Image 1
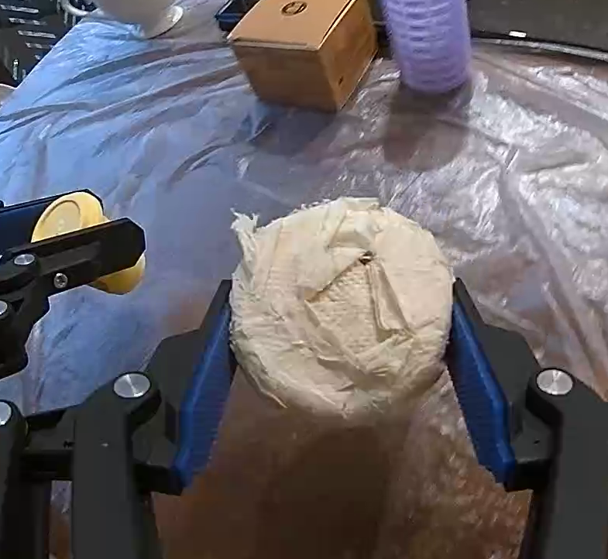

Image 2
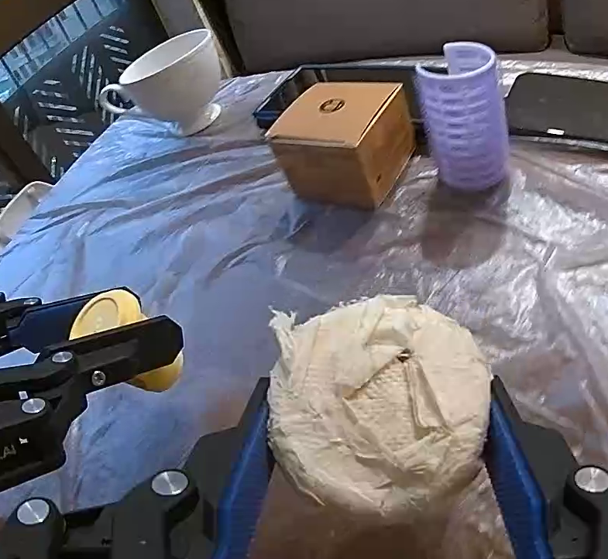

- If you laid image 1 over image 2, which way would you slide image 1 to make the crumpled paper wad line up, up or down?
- down
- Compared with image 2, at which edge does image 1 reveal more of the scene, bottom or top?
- bottom
